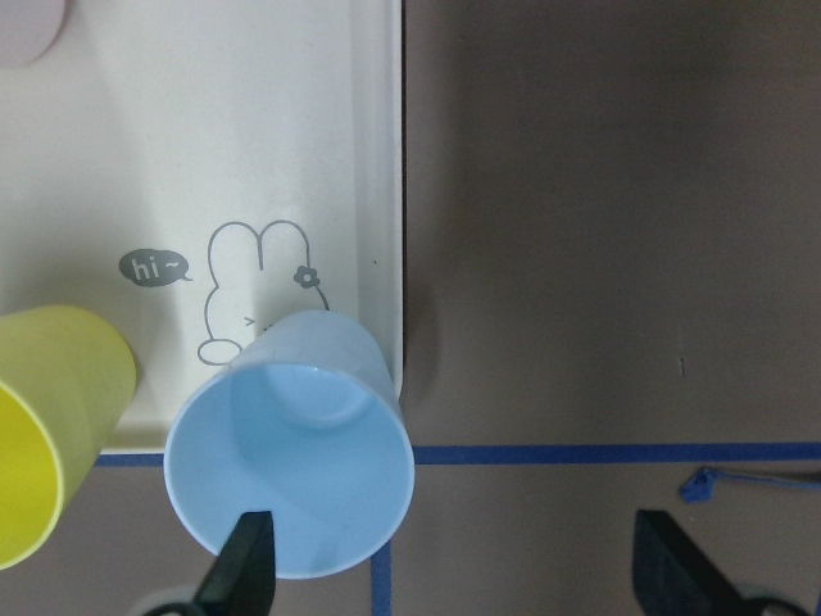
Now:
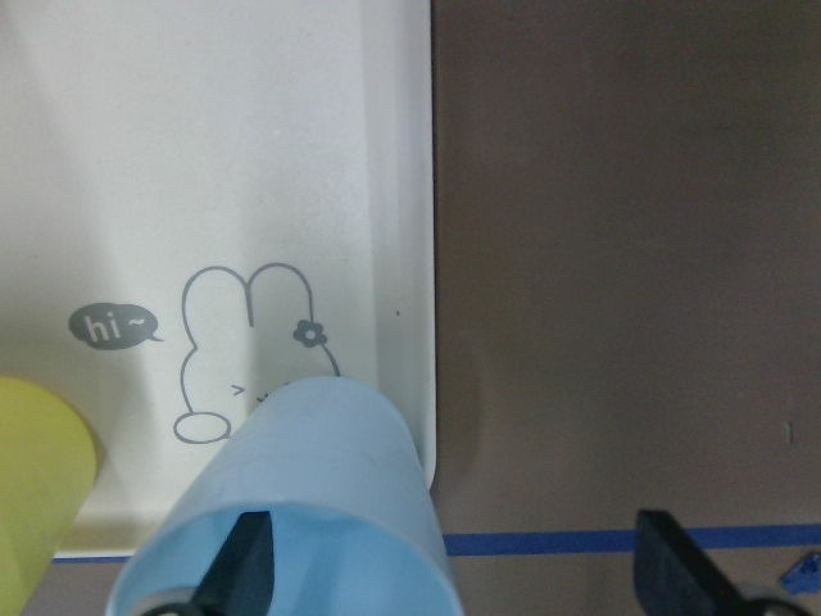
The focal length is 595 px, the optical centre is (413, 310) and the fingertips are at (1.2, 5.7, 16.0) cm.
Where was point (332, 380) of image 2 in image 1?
[323, 313]
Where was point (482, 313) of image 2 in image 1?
[440, 265]
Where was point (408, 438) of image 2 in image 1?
[381, 359]
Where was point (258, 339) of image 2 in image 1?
[266, 280]
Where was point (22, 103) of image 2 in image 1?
[92, 90]
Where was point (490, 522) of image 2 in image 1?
[446, 437]
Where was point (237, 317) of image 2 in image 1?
[251, 263]
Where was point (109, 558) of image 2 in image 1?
[143, 455]
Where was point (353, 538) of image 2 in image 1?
[334, 437]
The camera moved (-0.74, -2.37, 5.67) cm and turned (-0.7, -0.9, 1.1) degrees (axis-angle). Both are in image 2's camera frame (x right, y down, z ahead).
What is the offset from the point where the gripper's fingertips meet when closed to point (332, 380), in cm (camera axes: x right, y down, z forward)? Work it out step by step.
Same point in image 1: (323, 313)
Lens distortion: small
With the camera's turn undone = (323, 313) rotated by (0.7, 0.9, -1.1) degrees = (333, 307)
Parallax in y = 307 − 380 = -73 px
Pixels from centre = 307 − 310 = -3 px
Depth = (focal length × move down − pixels from centre × move ahead) / parallax = (595 × (-2.37) − (-3) × 5.67) / (-73) = (-1410.15 − (-17.01)) / (-73) = -1393.14 / (-73) = 19.1 cm
Right of the camera = (x − centre x) × depth / focal length = (332 − 413) × 19.1 / 595 = -2.6 cm
Down from the camera = (y − centre y) × depth / focal length = (380 − 310) × 19.1 / 595 = 2.2 cm
Offset = (right, down, depth) − fingertips = (-2.6, 2.2, 19.1) − (1.2, 5.7, 16.0) = (-3.8, -3.5, 3.1) cm
Would the fingertips close on that exact spot? no
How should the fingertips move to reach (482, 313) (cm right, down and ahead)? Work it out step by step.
Same point in image 1: (440, 265)
Lens distortion: small
With the camera's turn undone = (440, 265) rotated by (0.7, 0.9, -1.1) degrees = (448, 257)
Parallax in y = 257 − 313 = -56 px
Pixels from centre = 257 − 310 = -53 px
Depth = (focal length × move down − pixels from centre × move ahead) / parallax = (595 × (-2.37) − (-53) × 5.67) / (-56) = (-1410.15 − (-300.51)) / (-56) = -1109.64 / (-56) = 19.8 cm
Right of the camera = (x − centre x) × depth / focal length = (482 − 413) × 19.8 / 595 = 2.3 cm
Down from the camera = (y − centre y) × depth / focal length = (313 − 310) × 19.8 / 595 = 0.1 cm
Offset = (right, down, depth) − fingertips = (2.3, 0.1, 19.8) − (1.2, 5.7, 16.0) = (1.1, -5.6, 3.8) cm
Would the fingertips close on that exact spot? no
